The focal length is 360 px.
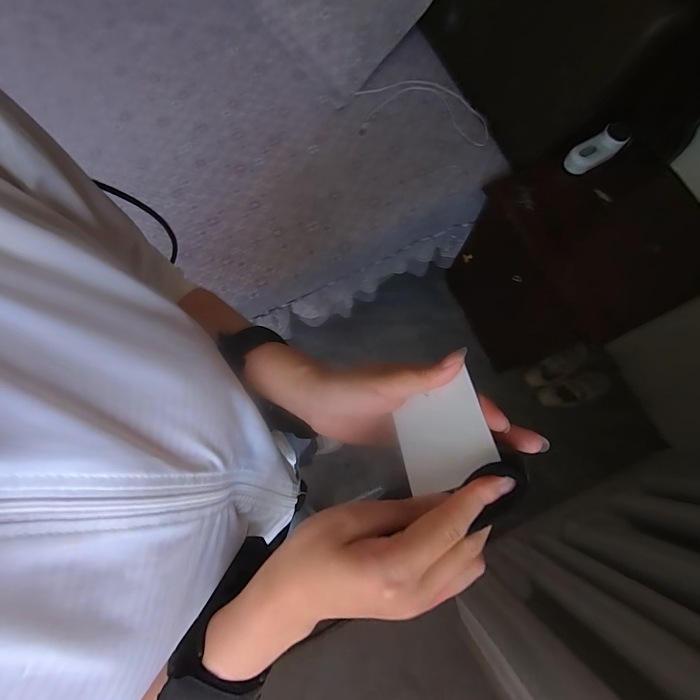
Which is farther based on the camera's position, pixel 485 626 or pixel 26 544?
pixel 485 626

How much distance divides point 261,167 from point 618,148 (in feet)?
2.722

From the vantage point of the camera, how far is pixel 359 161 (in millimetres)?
942

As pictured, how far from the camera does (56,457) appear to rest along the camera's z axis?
0.470 feet

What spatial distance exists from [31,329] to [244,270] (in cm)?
78.9

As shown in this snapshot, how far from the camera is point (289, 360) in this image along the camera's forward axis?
28.7 cm

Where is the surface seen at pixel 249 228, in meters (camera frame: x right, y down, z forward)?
(-0.240, -0.292, 0.873)

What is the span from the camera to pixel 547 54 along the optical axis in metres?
0.908

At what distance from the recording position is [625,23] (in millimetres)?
763

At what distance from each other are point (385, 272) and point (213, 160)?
0.547m

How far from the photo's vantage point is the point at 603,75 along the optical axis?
2.867 feet

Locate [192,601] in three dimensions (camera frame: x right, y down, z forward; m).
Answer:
(-0.090, 0.144, 0.209)

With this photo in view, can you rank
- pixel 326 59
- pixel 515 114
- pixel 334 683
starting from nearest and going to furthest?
pixel 334 683 < pixel 326 59 < pixel 515 114

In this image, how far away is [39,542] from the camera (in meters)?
0.141

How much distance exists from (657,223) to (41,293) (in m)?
1.121

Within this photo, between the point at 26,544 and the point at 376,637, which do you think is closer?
the point at 26,544

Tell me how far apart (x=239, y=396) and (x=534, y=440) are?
0.184 metres

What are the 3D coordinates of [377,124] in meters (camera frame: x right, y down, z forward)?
(0.072, -0.593, 0.958)

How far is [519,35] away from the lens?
0.899 metres

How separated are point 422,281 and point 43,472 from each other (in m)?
1.280

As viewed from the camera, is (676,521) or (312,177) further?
(312,177)

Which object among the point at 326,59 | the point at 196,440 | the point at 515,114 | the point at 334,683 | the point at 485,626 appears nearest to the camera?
the point at 196,440

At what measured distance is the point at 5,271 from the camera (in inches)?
5.58
